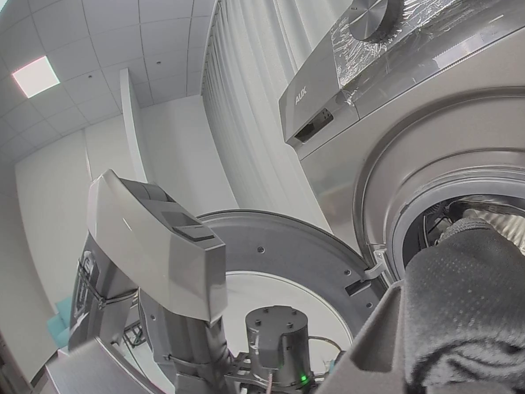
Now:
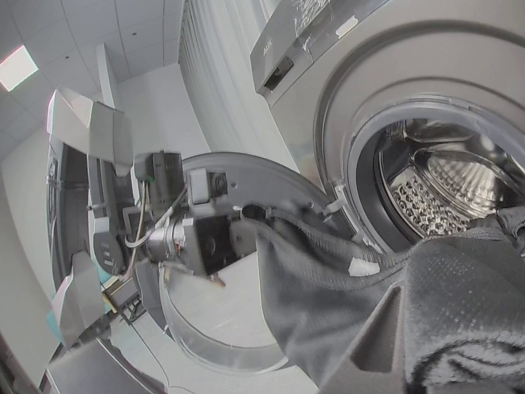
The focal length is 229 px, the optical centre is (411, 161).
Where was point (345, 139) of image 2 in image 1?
[392, 206]
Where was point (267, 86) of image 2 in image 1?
[298, 137]
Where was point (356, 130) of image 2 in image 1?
[408, 200]
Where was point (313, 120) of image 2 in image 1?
[354, 181]
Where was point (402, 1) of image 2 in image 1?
[481, 60]
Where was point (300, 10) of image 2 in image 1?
[344, 58]
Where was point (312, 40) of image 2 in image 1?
[359, 94]
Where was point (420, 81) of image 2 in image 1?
[495, 151]
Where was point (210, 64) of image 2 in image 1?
[234, 102]
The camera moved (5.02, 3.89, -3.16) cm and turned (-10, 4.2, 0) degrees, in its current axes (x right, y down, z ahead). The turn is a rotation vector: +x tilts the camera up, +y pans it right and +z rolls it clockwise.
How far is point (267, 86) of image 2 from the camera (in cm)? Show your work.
Same point in image 1: (298, 137)
Lens distortion: too large to triangulate
Estimated depth ≈ 37.1 cm
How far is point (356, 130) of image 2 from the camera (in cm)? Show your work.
Same point in image 1: (408, 200)
Lens distortion: small
Corrected for the turn = (408, 200) rotated by (10, -4.2, 0) degrees = (391, 160)
Parallax in x = 391 - 356 = 35 px
Pixels from centre = 391 - 411 = -20 px
Depth = (focal length * move right - pixels from centre * move ahead) / parallax = (229 * 5.02 - (-20) * (-3.16)) / 35 = (1149.58 - 63.2) / 35 = 1086.38 / 35 = 31.0 cm
